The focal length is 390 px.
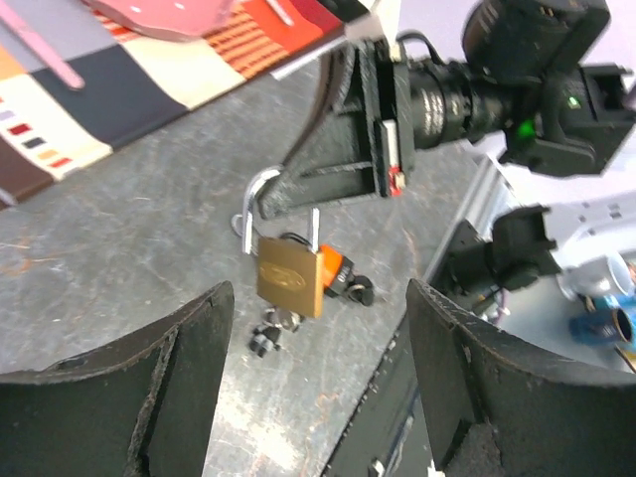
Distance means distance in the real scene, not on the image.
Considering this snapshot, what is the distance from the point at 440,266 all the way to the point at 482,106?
0.308 metres

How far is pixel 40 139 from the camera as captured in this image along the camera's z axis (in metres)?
0.307

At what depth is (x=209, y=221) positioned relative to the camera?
0.372m

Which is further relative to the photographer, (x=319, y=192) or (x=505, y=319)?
(x=505, y=319)

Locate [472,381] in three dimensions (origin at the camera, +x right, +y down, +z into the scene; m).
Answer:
(0.031, 0.030, 0.082)

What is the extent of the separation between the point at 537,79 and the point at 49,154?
36.5 centimetres

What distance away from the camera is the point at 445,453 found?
0.329 ft

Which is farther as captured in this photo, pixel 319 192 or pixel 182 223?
pixel 182 223

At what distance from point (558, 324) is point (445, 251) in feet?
1.006

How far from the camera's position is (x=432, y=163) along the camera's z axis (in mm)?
635

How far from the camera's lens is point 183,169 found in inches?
14.71

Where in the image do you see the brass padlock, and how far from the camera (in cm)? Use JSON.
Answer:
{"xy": [290, 280], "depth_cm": 29.4}

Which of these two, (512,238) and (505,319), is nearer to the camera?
(512,238)

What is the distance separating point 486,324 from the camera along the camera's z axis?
0.324 feet

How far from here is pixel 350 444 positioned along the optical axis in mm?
378

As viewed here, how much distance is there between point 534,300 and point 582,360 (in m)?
0.159

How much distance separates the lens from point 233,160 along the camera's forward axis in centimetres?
41.1

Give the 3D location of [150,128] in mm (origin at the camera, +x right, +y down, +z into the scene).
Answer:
(-161, -103, 359)
